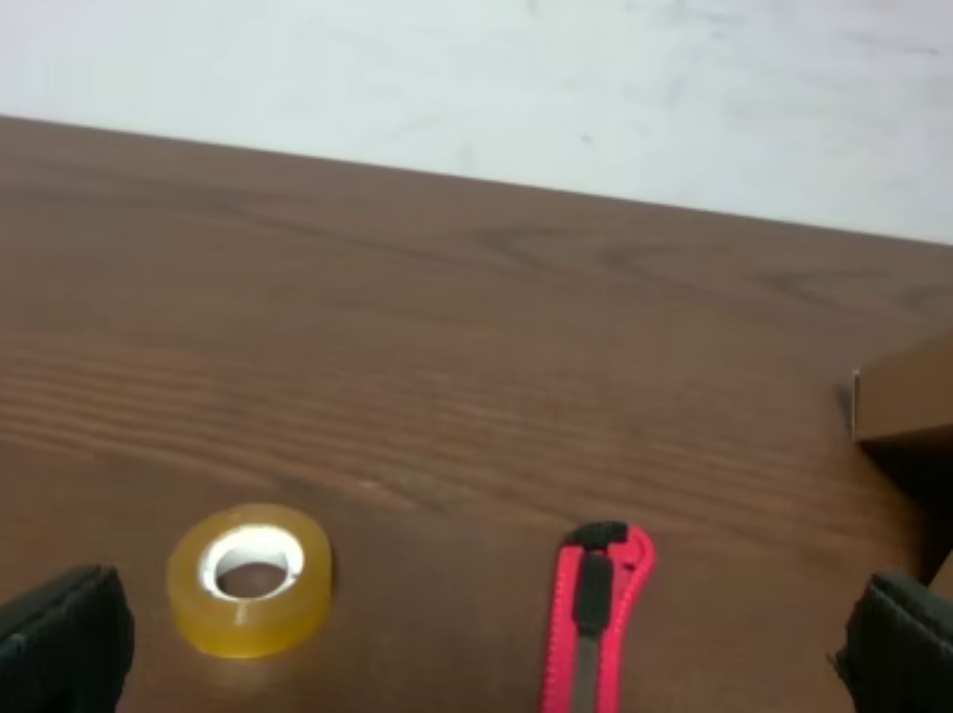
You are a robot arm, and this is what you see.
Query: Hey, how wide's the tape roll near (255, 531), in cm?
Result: 5.5 centimeters
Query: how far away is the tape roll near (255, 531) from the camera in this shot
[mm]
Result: 289 millimeters
